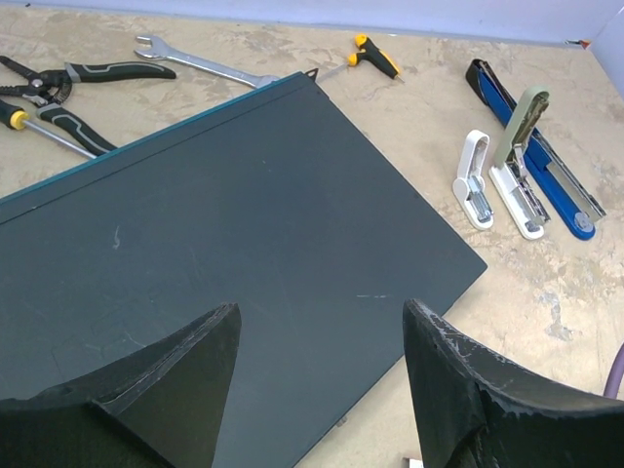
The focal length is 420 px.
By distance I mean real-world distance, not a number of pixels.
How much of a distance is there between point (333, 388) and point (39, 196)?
27.1cm

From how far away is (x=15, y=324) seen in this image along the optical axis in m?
0.295

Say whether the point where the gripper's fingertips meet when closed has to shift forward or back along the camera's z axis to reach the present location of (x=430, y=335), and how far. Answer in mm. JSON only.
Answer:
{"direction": "back", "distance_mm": 44}

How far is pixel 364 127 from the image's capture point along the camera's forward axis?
1.662 feet

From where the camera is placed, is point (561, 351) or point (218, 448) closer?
point (218, 448)

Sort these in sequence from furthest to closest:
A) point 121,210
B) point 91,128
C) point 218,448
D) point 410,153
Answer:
point 410,153 > point 91,128 > point 121,210 > point 218,448

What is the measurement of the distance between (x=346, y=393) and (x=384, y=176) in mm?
213

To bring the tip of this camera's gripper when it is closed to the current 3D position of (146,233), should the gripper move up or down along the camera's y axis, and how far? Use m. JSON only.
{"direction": "up", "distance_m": 0.027}

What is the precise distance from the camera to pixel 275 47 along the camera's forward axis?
53.4cm

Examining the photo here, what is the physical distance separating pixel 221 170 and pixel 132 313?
0.144 metres

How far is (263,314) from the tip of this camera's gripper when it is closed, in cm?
19.2

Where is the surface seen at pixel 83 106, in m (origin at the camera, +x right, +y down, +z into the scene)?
(-0.226, -0.126, 0.433)

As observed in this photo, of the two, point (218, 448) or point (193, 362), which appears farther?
point (218, 448)

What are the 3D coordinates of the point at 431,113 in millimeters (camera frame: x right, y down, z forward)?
(159, -160, 546)

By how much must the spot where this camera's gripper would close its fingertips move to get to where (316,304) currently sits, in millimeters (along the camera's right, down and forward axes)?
(1, 32, 197)

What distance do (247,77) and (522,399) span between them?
49.1 cm

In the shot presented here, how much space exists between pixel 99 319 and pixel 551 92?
2.242ft

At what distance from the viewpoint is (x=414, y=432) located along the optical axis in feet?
1.171

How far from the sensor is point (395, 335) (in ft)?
1.136

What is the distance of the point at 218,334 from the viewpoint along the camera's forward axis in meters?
0.123

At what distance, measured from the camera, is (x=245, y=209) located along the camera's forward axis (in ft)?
1.221

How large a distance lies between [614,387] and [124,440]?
508 millimetres

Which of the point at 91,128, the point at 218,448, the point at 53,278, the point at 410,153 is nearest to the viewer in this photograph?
the point at 218,448

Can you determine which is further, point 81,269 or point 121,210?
point 121,210

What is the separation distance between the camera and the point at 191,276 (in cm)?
33.5

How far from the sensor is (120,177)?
360mm

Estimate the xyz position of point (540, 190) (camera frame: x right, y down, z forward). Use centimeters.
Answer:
(30.0, -5.7, 52.7)
